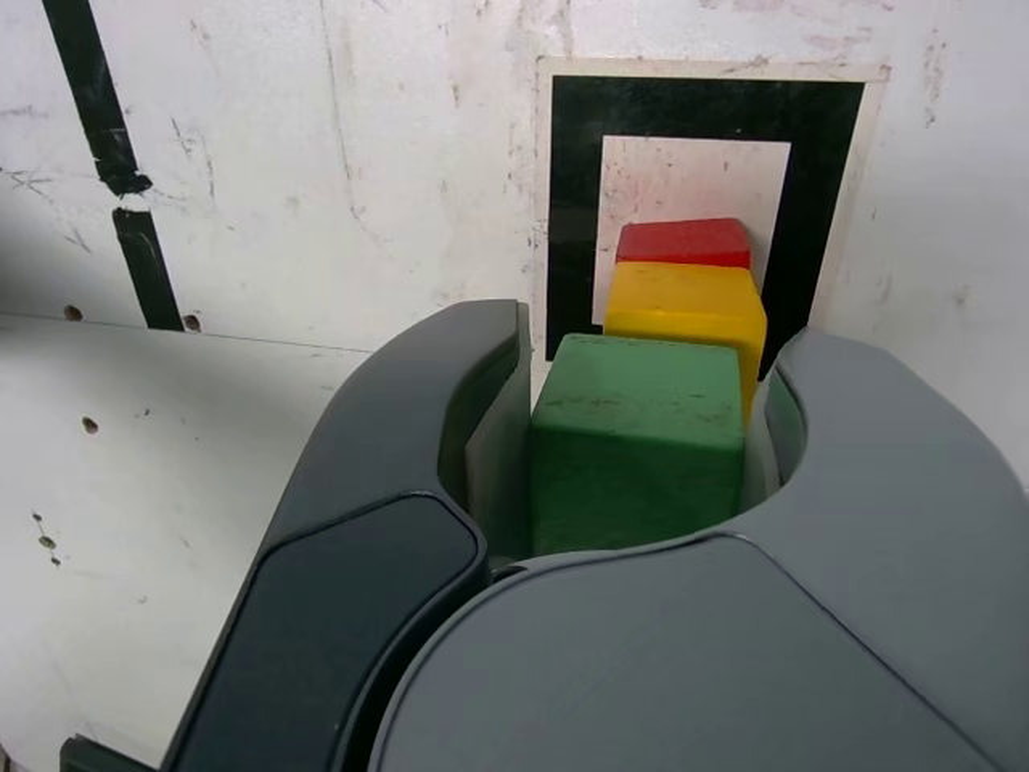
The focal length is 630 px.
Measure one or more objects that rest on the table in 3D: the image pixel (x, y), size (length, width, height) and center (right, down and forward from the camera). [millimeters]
- red block: [709, 242]; [39, 7, 38]; [54, -48, 205] mm

